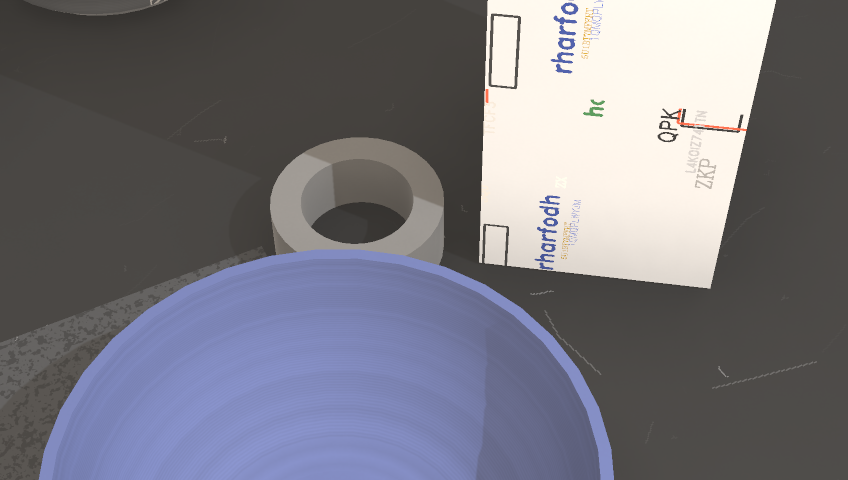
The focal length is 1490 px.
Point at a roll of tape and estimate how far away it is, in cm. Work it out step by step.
Pixel: (359, 181)
Opposite edges: (272, 192), (443, 203)
Size in pixels = √((443 - 272)² + (203 - 192)²) = 171 px
True size ≈ 4.9 cm
Distance from the camera = focal length · true size / size in pixels = 1490 · 4.9 / 171 = 42.7 cm
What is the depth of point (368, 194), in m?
0.444
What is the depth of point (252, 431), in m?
0.384
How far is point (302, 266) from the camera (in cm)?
37.5
